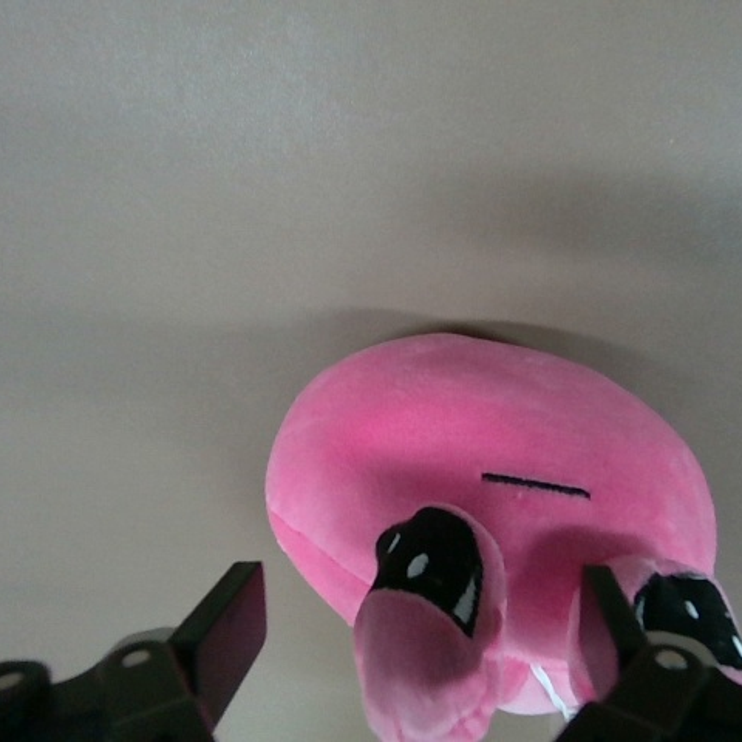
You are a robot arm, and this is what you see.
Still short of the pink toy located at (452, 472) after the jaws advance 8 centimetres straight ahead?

No

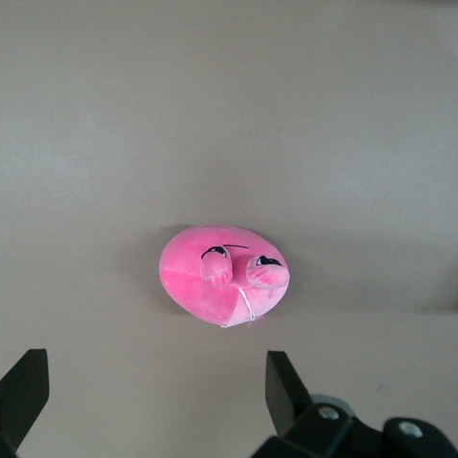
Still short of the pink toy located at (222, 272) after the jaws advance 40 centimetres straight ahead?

No

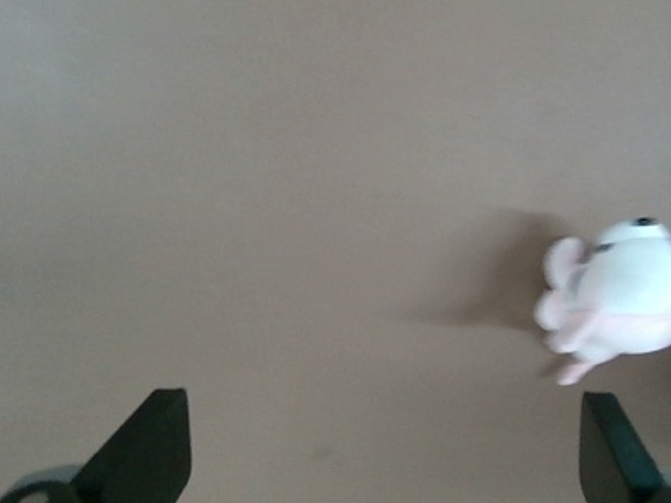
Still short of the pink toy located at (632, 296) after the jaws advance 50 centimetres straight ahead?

No

